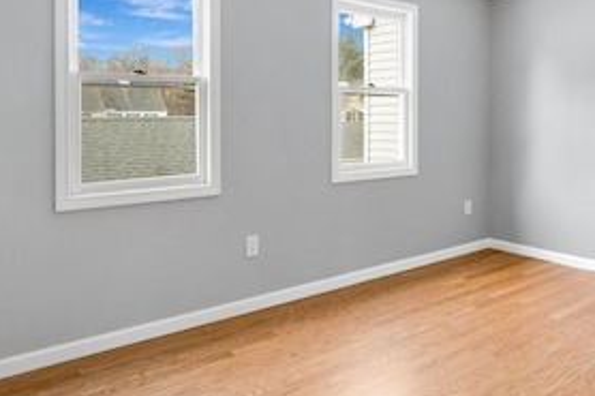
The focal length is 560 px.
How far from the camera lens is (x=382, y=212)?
445 centimetres

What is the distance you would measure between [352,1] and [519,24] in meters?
1.66

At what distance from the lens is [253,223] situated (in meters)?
3.87

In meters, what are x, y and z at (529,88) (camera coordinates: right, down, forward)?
(2.07, -0.97, 4.63)

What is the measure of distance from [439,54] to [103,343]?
3.19 meters

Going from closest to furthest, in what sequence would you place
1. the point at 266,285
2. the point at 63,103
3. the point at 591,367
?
the point at 591,367 → the point at 63,103 → the point at 266,285

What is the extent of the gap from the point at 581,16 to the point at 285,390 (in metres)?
3.58

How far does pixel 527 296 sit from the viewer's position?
376 centimetres

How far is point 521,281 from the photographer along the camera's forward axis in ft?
13.4

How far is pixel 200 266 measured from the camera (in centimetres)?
371

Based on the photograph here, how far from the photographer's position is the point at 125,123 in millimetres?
3510

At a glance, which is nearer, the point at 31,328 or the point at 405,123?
the point at 31,328

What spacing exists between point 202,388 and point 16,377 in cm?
93

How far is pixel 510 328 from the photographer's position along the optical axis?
3.24 meters

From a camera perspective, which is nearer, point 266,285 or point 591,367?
point 591,367

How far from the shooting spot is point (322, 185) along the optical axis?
4126 mm

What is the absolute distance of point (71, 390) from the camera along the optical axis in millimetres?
3025

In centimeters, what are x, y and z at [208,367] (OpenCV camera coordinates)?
(-39, 83, 313)

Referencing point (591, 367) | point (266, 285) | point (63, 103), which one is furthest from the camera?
point (266, 285)

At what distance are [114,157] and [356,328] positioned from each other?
168 cm

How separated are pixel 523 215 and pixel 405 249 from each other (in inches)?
47.0

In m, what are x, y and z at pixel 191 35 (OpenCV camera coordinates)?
(-0.60, -1.01, 3.62)

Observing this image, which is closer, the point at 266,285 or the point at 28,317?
the point at 28,317
